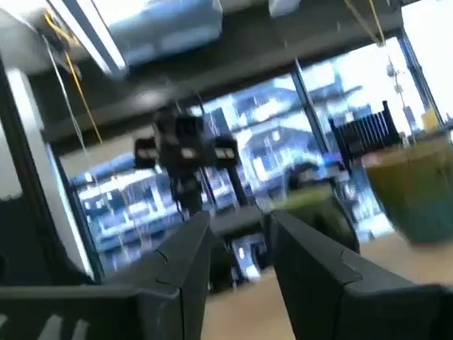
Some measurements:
The separation between the fingertips and the green mug near (417,178) measures 0.319 m.
